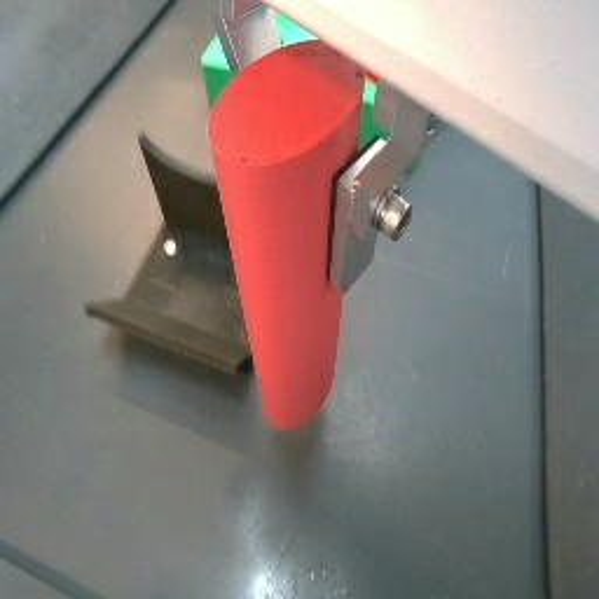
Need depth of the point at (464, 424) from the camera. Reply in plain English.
The camera's distance to the point at (464, 424) comes out to 25.6 centimetres.
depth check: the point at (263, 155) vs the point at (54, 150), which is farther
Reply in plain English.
Between the point at (263, 155) and the point at (54, 150), the more distant from the lens is the point at (54, 150).
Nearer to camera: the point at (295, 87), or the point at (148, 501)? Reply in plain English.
Between the point at (295, 87) and the point at (148, 501), the lens is nearest to the point at (295, 87).
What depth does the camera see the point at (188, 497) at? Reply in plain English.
The distance from the camera to the point at (188, 497) is 24.1 centimetres.
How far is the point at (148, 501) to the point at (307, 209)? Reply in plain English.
The estimated distance from the point at (307, 209) to the point at (148, 501) is 20.1 centimetres.
